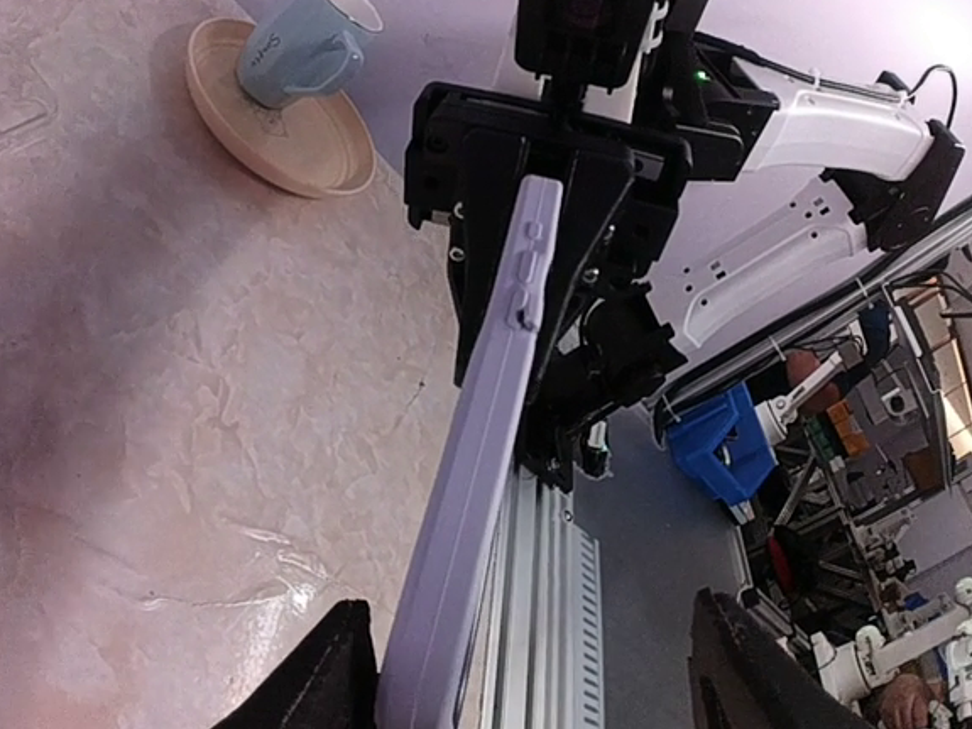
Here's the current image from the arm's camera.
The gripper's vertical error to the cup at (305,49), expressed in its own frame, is 4.1 inches up.
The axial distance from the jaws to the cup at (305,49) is 15.2 inches.
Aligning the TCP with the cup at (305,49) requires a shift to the left.
